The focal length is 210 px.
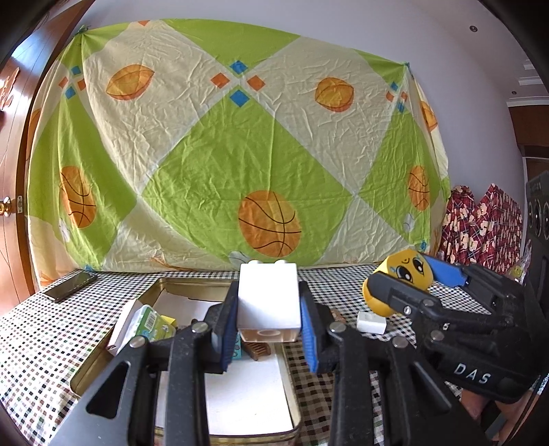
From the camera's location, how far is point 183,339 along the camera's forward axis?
68mm

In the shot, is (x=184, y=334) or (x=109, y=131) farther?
(x=109, y=131)

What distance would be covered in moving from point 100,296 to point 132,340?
0.394 metres

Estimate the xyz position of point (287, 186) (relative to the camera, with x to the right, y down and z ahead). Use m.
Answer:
(0.046, -0.114, 0.488)

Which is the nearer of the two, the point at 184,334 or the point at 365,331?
the point at 184,334

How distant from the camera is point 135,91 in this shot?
0.351m

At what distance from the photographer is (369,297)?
0.430 feet

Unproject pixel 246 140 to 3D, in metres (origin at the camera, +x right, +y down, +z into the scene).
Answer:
(-0.049, -0.215, 0.447)

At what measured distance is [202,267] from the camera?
1.667 feet

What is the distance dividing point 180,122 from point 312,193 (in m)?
0.361

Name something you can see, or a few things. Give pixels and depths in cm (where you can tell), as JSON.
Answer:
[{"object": "checked bench", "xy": [34, 328]}, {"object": "open gold tin", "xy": [114, 353]}, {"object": "white building block", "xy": [268, 296], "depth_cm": 10.2}, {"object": "small brown comb", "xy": [257, 350], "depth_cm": 22.3}, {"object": "dark phone", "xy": [71, 285]}, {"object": "green-and-white packet", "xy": [150, 321], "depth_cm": 18.7}]

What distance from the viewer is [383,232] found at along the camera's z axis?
57.7cm

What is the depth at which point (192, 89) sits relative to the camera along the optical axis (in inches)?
15.39

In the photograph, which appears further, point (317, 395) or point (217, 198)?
point (217, 198)

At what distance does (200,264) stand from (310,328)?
0.465 meters

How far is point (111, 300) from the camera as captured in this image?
31.5cm

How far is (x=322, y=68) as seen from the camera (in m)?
0.454

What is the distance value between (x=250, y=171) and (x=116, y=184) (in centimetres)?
33.5
